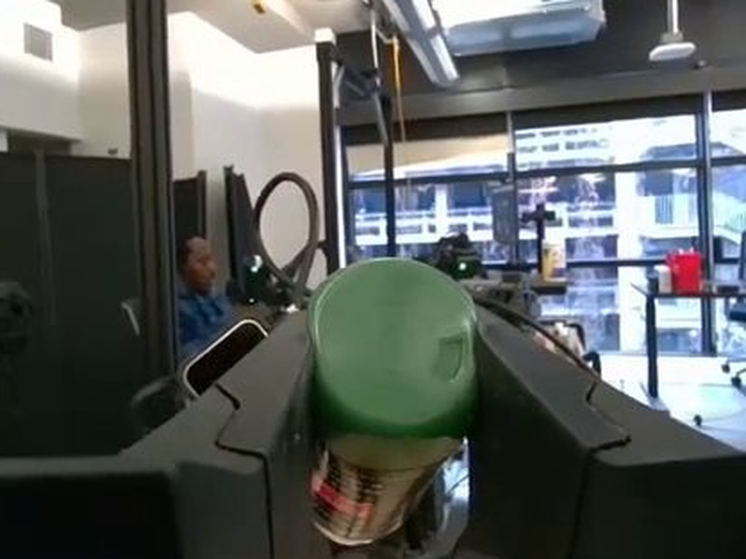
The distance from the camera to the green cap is 94 mm.
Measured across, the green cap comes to 25 mm.
